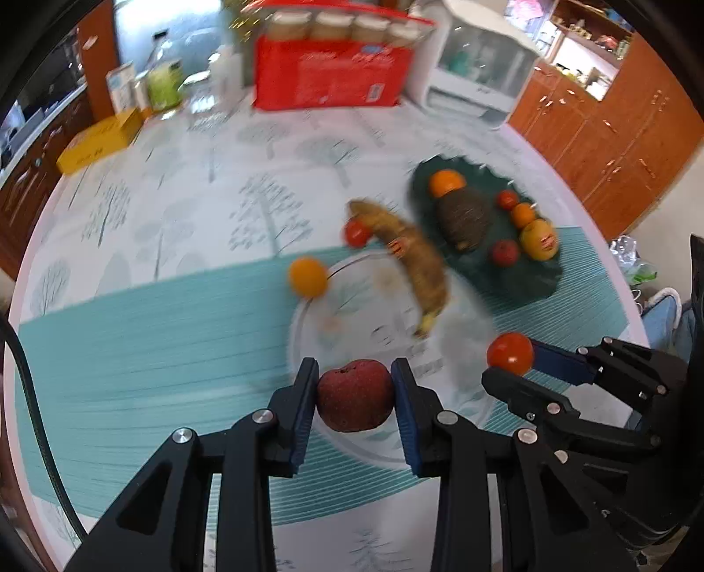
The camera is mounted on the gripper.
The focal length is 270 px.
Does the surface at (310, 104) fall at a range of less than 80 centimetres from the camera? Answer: Yes
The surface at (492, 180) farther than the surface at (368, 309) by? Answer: Just about 11 centimetres.
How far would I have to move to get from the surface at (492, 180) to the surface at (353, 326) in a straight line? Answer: It comes to 33 centimetres.
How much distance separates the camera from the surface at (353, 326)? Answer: 23 centimetres.
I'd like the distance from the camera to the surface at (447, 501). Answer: 5 centimetres, roughly.
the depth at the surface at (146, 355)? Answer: 18 centimetres.
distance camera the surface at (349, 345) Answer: The depth is 22 centimetres.
